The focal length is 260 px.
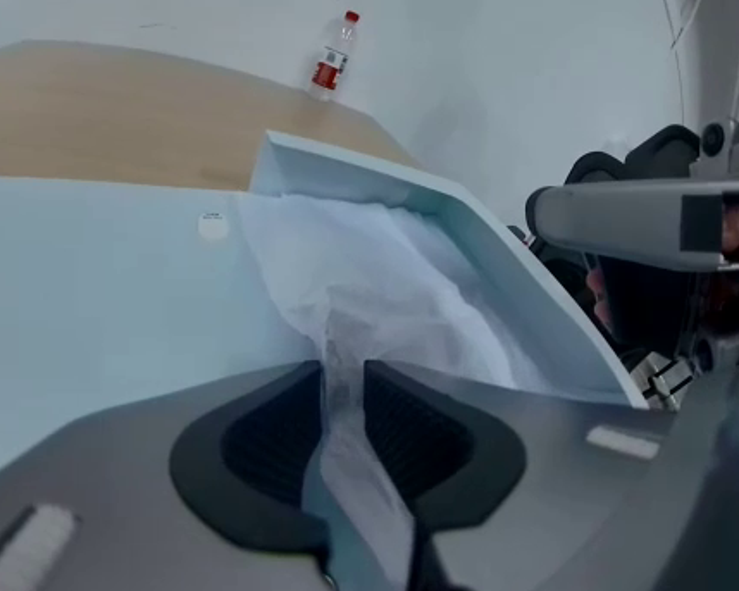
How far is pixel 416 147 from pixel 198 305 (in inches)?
34.53

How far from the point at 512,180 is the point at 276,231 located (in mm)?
1290

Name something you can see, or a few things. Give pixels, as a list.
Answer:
- white sheet [385, 274]

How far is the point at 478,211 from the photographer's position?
0.764ft

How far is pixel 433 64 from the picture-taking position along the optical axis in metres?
0.560

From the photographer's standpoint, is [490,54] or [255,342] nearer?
[255,342]

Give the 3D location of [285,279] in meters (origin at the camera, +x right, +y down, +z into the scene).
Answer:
(-0.050, -0.008, 0.151)

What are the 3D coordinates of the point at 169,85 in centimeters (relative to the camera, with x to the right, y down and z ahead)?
(-30.9, -31.0, 24.6)

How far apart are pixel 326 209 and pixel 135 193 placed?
0.478ft

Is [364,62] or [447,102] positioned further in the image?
[447,102]

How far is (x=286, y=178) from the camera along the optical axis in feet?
0.578

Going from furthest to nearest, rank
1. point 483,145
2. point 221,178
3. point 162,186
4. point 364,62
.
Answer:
point 483,145
point 364,62
point 221,178
point 162,186

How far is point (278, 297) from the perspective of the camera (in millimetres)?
148

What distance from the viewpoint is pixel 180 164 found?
0.559ft

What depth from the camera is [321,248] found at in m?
0.170

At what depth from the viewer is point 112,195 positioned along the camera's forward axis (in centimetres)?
11.6

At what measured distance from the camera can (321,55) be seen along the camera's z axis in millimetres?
464

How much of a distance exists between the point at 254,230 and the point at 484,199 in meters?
1.230
